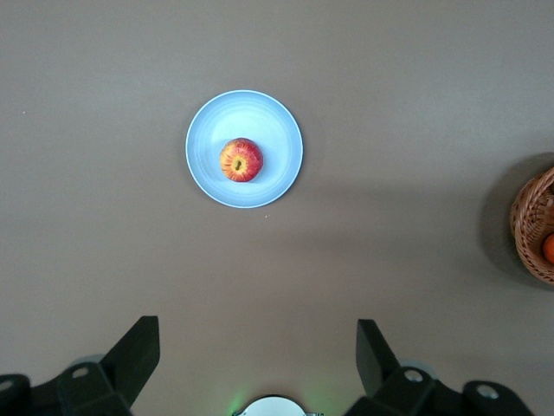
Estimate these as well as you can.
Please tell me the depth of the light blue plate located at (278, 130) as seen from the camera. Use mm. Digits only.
583
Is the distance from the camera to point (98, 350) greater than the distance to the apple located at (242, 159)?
Yes.
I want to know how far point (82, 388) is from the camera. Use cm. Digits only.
9.6
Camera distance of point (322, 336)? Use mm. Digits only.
680
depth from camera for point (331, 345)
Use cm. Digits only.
68.5
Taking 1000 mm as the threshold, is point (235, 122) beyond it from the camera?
No.
